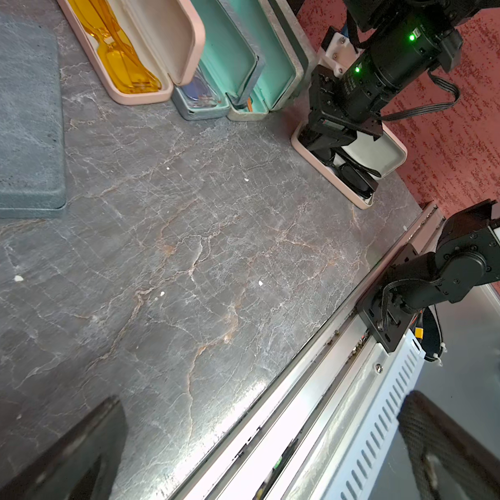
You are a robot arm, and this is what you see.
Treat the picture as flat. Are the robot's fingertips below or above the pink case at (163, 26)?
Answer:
Below.
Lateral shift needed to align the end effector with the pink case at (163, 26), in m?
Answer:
Left by 0.116 metres.
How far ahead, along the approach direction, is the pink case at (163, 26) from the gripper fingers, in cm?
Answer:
33.4 centimetres.
